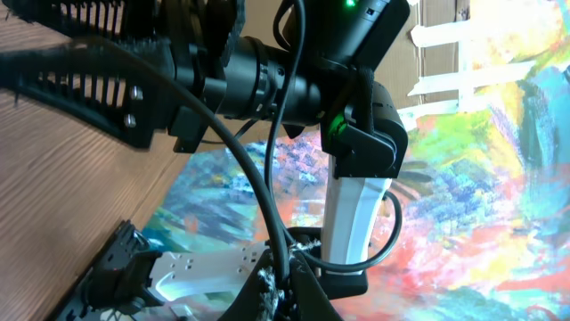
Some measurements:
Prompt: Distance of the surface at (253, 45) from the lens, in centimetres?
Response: 19.8

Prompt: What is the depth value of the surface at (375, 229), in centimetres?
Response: 114.8

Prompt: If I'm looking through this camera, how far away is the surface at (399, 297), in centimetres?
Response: 137.5

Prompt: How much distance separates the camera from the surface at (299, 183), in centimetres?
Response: 106.2

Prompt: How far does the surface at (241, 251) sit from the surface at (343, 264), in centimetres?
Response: 15.9

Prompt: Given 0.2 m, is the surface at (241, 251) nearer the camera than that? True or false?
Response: false

